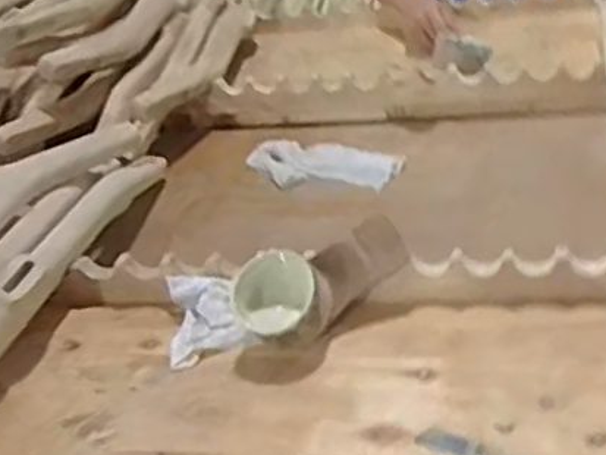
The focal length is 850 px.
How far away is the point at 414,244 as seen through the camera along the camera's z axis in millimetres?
960

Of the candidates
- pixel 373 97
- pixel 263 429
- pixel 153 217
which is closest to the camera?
pixel 263 429

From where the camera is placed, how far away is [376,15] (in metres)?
1.475

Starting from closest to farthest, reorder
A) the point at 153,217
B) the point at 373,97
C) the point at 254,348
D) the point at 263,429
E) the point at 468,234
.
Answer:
the point at 263,429 < the point at 254,348 < the point at 468,234 < the point at 153,217 < the point at 373,97

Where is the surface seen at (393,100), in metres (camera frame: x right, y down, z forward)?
(0.131, -0.182, 1.215)

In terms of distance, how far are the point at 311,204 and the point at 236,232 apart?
0.316 ft

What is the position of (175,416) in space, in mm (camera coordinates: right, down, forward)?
(-108, 162, 756)

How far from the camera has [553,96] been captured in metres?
1.134

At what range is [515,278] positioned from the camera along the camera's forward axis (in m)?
0.792

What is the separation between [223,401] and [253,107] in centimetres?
60.2

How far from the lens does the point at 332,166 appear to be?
113.3cm

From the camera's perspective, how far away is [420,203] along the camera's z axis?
40.13 inches

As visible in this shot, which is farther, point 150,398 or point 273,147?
point 273,147

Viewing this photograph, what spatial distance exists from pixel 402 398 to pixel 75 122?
0.701 m

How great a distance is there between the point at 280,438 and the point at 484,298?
0.235 meters

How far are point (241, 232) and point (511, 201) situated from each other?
325mm

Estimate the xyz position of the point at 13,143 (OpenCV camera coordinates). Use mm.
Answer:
(-352, -104, 1104)

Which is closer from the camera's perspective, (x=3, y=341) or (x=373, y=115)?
(x=3, y=341)

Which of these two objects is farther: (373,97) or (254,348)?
(373,97)

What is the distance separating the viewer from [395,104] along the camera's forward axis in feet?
3.996

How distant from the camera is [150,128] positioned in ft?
3.927

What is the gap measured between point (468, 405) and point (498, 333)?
0.095 metres

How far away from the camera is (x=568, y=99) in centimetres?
113.3
